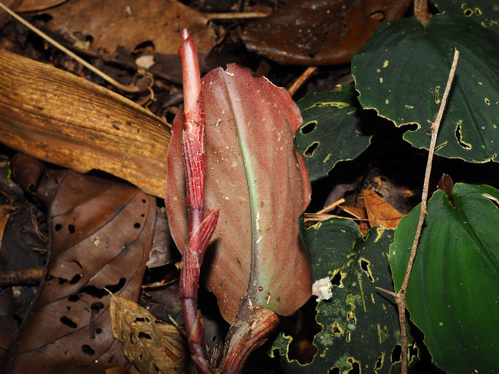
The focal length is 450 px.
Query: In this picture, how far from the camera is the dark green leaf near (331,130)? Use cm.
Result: It's about 17.4 centimetres away.
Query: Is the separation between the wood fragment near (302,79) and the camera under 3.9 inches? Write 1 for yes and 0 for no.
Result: 0
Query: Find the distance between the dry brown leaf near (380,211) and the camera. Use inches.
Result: I'd say 6.8 inches.
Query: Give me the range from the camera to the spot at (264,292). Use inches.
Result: Roughly 5.2 inches from the viewpoint.
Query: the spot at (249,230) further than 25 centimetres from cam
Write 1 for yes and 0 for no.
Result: 0
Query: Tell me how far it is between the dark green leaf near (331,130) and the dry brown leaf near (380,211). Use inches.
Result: The distance is about 1.4 inches.
